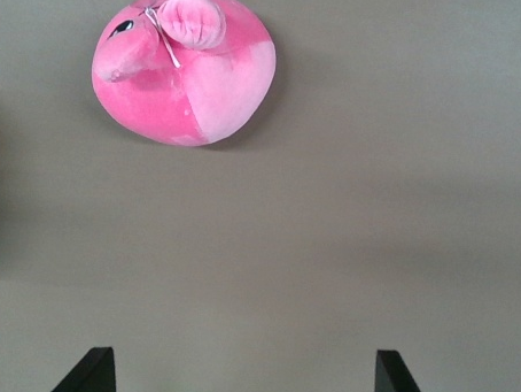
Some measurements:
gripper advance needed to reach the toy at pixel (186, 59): 24.5 cm
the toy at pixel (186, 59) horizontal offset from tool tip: 6.9 cm left
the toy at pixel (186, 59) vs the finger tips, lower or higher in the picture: higher
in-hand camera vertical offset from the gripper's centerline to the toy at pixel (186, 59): 15.5 cm up
